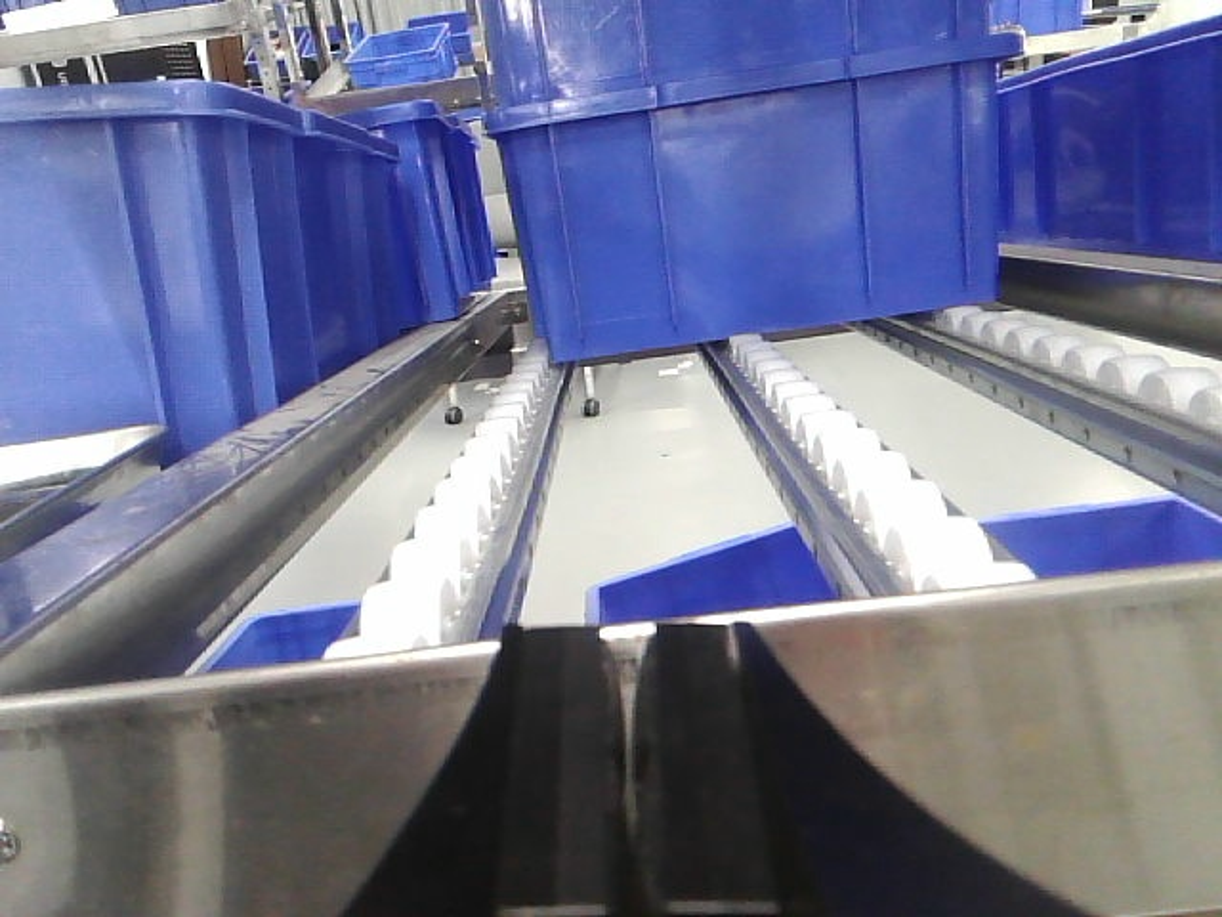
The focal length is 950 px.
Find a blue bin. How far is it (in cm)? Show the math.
Pixel: (155, 297)
Opposite edges: (159, 83), (159, 421)
Span in pixels = 421 - 83 = 338 px
Actual span ~ 15.1 cm
Distance = focal length * actual span / span in pixels = 950 * 15.1 / 338 = 42.4 cm
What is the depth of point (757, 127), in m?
0.636
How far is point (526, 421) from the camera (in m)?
0.499
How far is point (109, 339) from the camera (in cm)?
44.2
